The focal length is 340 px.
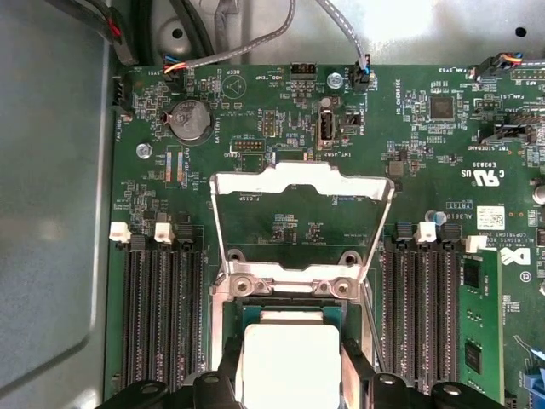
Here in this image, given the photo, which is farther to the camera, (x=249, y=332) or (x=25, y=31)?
(x=249, y=332)

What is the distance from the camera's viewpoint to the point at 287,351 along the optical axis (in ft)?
0.477

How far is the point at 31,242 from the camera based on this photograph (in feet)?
0.391

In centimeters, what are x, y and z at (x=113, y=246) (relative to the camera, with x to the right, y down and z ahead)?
(-7.8, 1.9, 16.5)

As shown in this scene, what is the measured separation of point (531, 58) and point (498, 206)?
0.281 feet

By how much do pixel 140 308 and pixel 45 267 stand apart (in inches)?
1.92

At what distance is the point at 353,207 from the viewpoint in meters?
0.162

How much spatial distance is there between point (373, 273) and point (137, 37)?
176 millimetres

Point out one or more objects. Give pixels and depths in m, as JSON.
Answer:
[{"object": "cpu cover", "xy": [299, 181], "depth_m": 0.163}]

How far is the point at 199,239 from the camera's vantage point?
16.4 cm

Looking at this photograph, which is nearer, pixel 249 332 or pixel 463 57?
pixel 249 332

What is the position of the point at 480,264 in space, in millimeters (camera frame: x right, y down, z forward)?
(85, 23, 137)

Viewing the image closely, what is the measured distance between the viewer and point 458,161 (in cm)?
16.1

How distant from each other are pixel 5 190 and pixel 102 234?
2.30 inches

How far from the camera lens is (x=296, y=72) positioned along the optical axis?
6.44 inches

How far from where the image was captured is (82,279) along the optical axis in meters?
0.149

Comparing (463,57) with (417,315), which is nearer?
(417,315)

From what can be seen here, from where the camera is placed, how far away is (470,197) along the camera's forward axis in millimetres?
160
